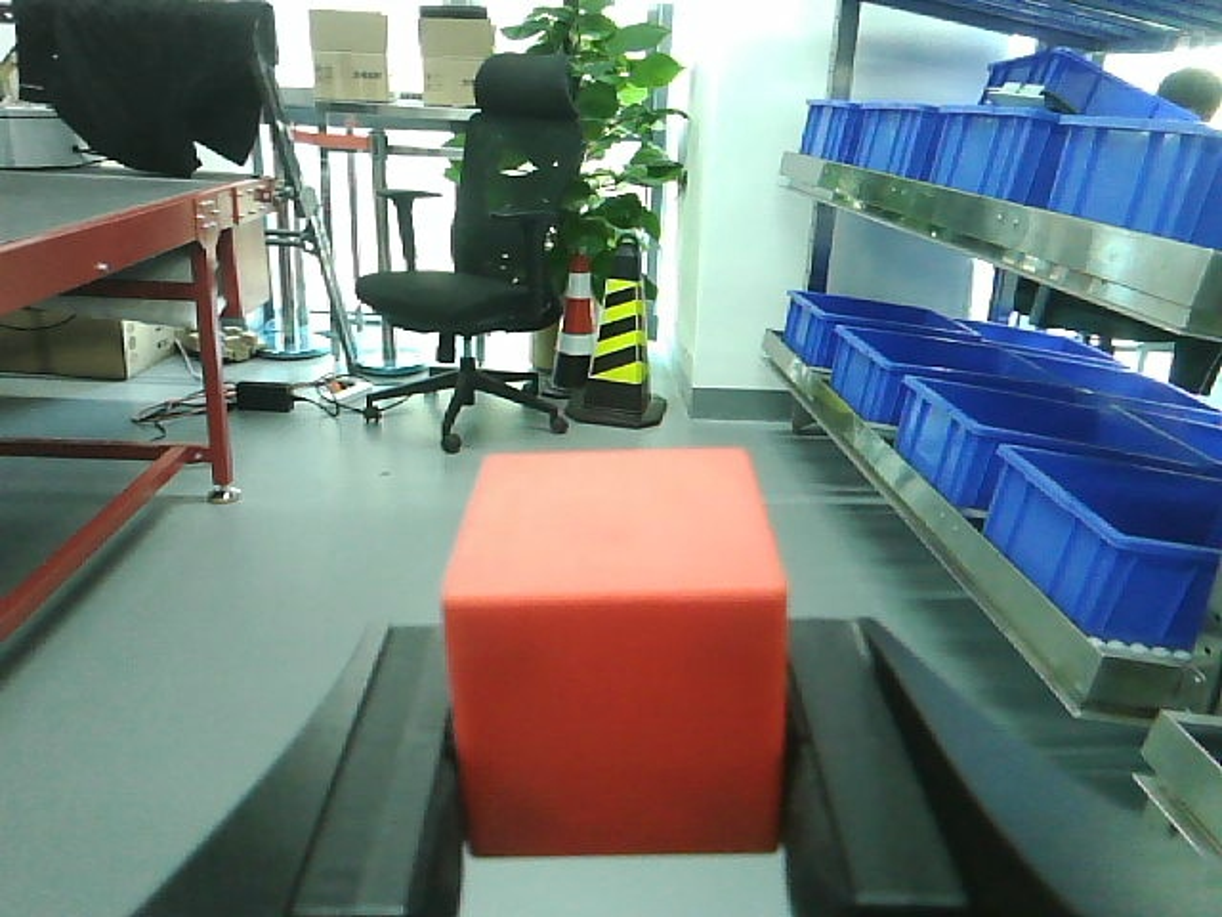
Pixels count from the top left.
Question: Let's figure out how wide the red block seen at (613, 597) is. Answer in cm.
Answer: 3.1

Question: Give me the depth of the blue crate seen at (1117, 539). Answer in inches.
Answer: 49.9

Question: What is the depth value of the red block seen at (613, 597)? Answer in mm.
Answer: 85

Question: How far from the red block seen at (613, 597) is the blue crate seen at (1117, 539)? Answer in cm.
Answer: 136.8

